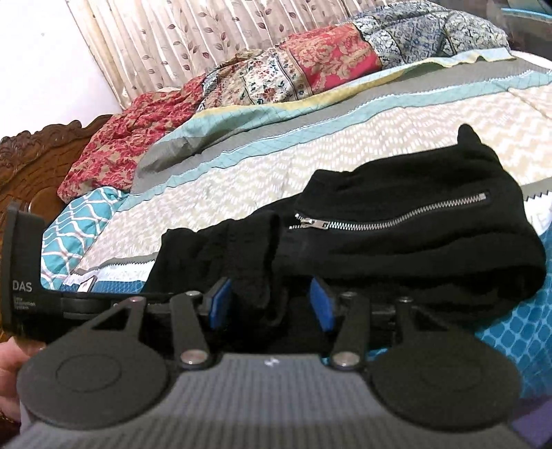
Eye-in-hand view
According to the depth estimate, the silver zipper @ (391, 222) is 185 mm from the camera.
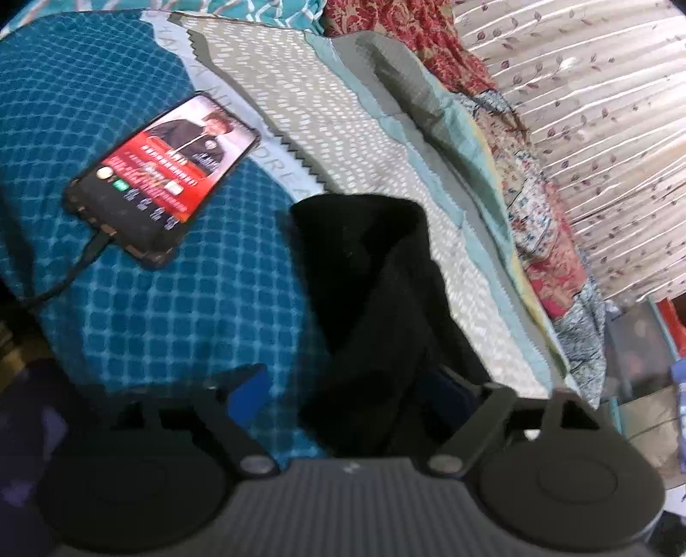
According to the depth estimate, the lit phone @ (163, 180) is 155 mm from the camera.
